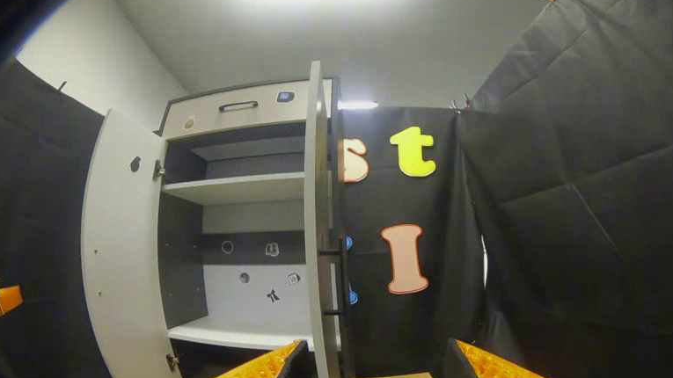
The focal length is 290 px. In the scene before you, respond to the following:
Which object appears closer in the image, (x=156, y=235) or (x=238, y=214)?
(x=156, y=235)

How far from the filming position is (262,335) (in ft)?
1.925

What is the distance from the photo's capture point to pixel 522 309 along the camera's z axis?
1.874ft

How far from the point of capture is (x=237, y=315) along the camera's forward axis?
701mm

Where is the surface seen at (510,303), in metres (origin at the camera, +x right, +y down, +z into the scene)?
(0.494, 0.363, 0.633)

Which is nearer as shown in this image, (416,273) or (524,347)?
(524,347)

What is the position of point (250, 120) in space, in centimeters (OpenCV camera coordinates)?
(-19.6, -17.7, 60.5)

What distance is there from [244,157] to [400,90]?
904mm

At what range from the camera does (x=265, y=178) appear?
22.72 inches

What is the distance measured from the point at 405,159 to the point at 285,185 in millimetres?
497

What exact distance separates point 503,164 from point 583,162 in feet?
0.979

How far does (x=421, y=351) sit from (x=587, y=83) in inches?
38.04

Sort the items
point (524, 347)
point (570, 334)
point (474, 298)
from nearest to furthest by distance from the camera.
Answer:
point (570, 334)
point (524, 347)
point (474, 298)

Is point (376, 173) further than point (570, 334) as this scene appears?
Yes

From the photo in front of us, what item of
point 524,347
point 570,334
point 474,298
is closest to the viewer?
point 570,334

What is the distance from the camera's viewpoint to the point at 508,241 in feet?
2.178

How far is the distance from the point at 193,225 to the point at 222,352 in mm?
390

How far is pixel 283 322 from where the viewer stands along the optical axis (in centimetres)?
71.0

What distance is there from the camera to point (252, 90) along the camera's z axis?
25.05 inches

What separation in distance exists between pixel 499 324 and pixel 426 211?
1.607ft

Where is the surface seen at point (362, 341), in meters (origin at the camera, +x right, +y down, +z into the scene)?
(0.070, 0.544, 0.772)

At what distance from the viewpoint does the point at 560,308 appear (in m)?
0.424

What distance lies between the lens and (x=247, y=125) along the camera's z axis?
60.4cm
